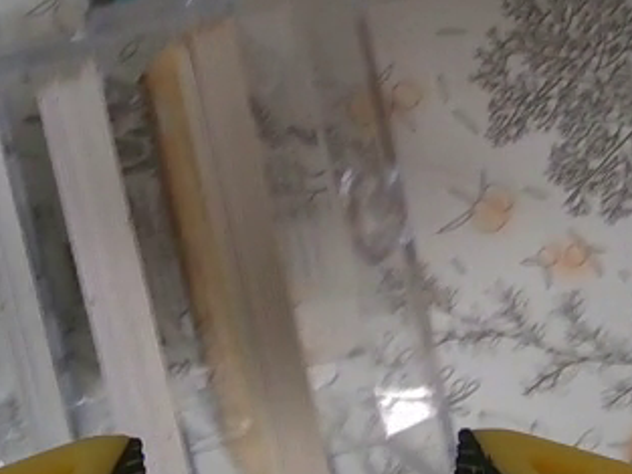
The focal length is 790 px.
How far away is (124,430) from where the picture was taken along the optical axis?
150 mm

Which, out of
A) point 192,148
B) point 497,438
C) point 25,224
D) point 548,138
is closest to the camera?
point 497,438

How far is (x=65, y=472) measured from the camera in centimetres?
8.2

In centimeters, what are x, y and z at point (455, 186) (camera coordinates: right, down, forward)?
(4.1, -1.5, 23.6)

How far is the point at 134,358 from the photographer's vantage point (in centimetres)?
14.8

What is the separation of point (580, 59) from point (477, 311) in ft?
0.27

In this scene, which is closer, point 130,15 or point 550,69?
point 130,15

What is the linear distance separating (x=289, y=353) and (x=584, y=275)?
14.1 centimetres

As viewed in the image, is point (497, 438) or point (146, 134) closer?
point (497, 438)

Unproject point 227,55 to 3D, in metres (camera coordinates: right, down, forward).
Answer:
(-0.015, -0.030, 0.130)

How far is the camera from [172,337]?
0.23 m

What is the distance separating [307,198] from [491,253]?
0.06m

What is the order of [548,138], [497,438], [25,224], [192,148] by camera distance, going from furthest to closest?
[548,138], [25,224], [192,148], [497,438]

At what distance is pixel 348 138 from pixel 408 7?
1.68 inches

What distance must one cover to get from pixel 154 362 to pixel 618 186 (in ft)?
0.53

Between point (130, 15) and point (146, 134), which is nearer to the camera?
point (130, 15)

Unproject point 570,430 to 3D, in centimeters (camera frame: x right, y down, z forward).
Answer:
(7.8, 5.9, 25.0)

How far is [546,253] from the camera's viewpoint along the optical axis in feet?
0.80

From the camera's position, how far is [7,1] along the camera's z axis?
211 mm

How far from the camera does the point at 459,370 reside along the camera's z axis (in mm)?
242

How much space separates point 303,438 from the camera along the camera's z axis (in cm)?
13.6

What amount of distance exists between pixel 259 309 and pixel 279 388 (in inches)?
0.54

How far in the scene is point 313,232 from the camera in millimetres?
231
